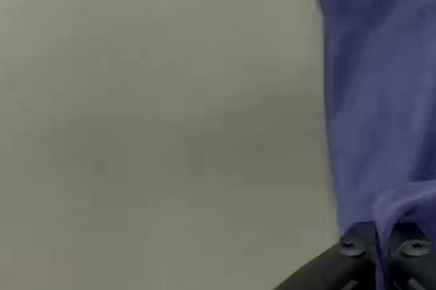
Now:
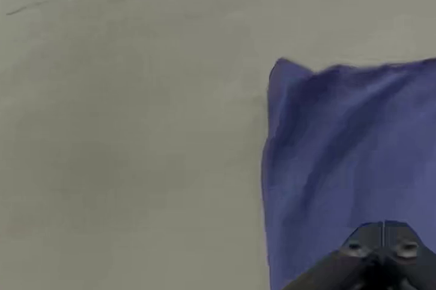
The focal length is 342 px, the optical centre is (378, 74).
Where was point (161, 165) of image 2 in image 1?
[185, 146]
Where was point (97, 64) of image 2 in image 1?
[117, 48]
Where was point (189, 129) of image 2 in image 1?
[211, 113]
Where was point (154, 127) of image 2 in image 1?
[177, 111]
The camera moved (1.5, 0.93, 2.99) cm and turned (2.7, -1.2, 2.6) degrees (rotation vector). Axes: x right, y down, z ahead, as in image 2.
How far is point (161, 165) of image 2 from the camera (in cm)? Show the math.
Match in image 1: (185, 146)
Lens distortion: too large to triangulate
Depth: about 22.9 cm
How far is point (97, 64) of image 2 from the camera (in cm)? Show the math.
Match in image 1: (117, 48)
Lens distortion: too large to triangulate
Depth: about 28.4 cm
